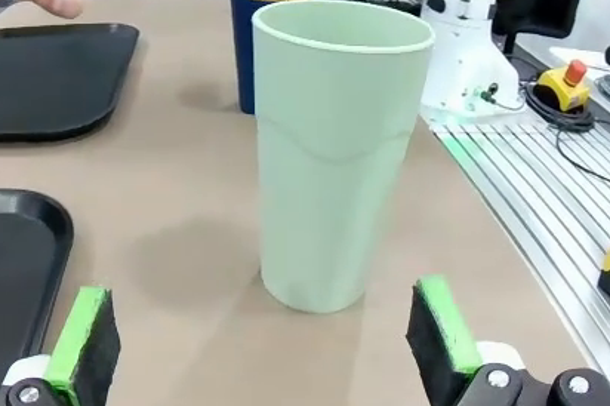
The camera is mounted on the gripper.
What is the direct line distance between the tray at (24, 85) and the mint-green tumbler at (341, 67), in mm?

440 millimeters

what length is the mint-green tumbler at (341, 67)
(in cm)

17.0 centimeters

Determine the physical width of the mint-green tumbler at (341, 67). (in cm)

7.1 centimeters

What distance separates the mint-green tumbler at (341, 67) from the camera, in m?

0.216 meters

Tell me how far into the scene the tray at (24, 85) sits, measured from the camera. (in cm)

54.4 centimeters

